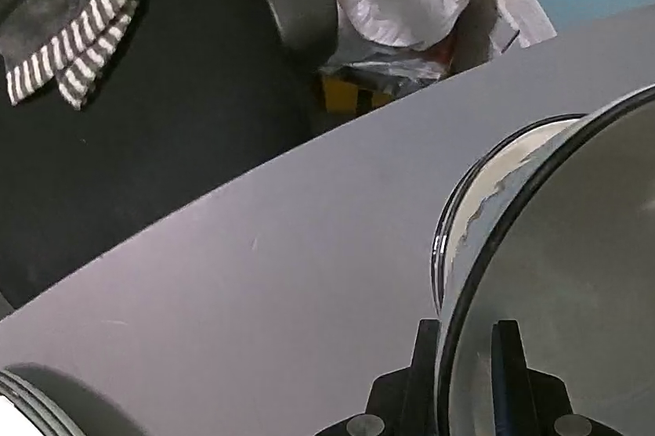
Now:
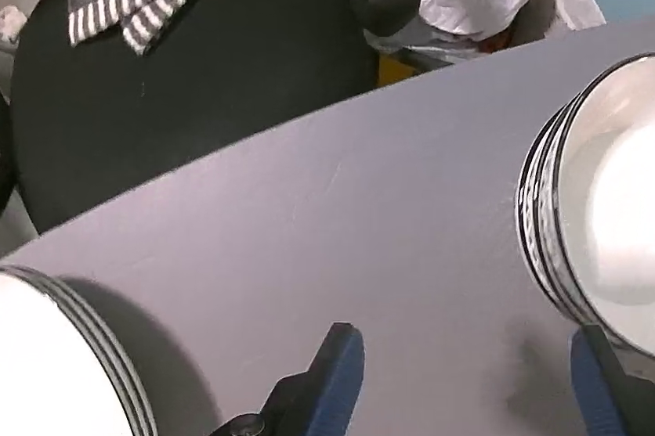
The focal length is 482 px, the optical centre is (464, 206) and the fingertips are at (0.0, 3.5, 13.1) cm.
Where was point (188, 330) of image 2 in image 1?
[145, 410]
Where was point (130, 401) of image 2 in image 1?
out of view
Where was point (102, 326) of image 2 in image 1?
[64, 420]
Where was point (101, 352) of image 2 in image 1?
out of view
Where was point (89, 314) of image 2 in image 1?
[51, 410]
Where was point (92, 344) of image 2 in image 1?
out of view
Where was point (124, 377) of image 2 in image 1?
out of view
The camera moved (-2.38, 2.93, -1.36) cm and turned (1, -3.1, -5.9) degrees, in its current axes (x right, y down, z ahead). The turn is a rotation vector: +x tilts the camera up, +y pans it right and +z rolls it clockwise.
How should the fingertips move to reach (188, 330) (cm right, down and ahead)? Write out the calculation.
In image 1: (145, 410)
Lens distortion: too large to triangulate
Depth ≈ 21.4 cm
Right of the camera ≈ -14.3 cm
Down from the camera ≈ 6.4 cm
From the fingertips = (right, down, depth) - fingertips = (-14.3, 6.4, 21.4) - (0.0, 3.5, 13.1) = (-14.3, 2.9, 8.3) cm
Is that point where the fingertips would close? no
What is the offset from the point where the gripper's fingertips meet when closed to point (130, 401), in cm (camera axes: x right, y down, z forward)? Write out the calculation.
In image 1: out of view, so can't triangulate
Depth ≈ 17.2 cm
Right of the camera ≈ -15.7 cm
Down from the camera ≈ 9.2 cm
From the fingertips = (right, down, depth) - fingertips = (-15.7, 9.2, 17.2) - (0.0, 3.5, 13.1) = (-15.7, 5.7, 4.1) cm
Is that point where the fingertips would close? no
